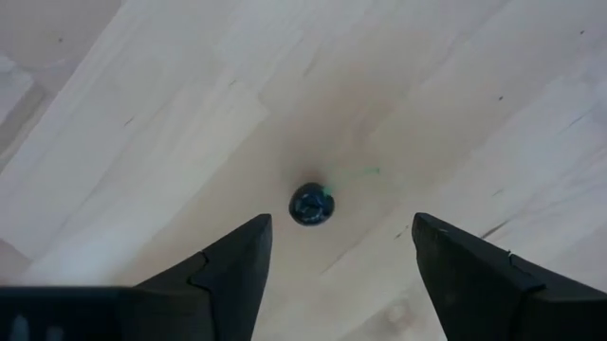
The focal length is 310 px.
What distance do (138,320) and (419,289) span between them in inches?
2.89

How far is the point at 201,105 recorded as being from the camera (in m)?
0.177

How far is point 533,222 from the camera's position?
19.9cm

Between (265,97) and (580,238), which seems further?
(580,238)

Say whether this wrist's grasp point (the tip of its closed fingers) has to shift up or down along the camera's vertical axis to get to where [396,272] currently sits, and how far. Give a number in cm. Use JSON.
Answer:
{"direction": "down", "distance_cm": 4.9}

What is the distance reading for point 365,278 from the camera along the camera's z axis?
209 mm

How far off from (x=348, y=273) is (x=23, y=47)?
23.3 centimetres

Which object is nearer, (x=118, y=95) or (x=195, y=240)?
(x=118, y=95)

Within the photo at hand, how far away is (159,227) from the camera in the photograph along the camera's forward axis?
0.646 feet

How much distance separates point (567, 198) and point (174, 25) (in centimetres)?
26.0

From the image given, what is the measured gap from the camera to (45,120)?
17.8cm

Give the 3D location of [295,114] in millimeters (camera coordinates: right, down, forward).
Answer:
(-6, -34, 179)

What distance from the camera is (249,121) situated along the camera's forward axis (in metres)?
0.180

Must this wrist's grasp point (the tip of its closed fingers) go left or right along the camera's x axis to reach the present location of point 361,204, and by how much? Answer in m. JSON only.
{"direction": "right", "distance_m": 0.025}

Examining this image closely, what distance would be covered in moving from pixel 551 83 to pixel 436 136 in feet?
0.233

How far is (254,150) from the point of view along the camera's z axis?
0.605 feet

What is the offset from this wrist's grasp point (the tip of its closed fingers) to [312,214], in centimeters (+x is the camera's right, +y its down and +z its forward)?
(-0.7, 0.4, 5.8)

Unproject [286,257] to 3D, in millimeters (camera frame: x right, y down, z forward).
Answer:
(-13, 56, 204)

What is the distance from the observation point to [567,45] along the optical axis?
6.70 inches

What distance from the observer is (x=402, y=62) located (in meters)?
0.172

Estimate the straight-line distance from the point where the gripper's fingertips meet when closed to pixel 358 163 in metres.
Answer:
0.085

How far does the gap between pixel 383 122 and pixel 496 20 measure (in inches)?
3.19

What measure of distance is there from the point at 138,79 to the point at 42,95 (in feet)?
0.187

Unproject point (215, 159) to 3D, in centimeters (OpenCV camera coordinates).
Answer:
(-5.5, -0.8, 18.6)

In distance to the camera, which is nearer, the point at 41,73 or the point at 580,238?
the point at 41,73
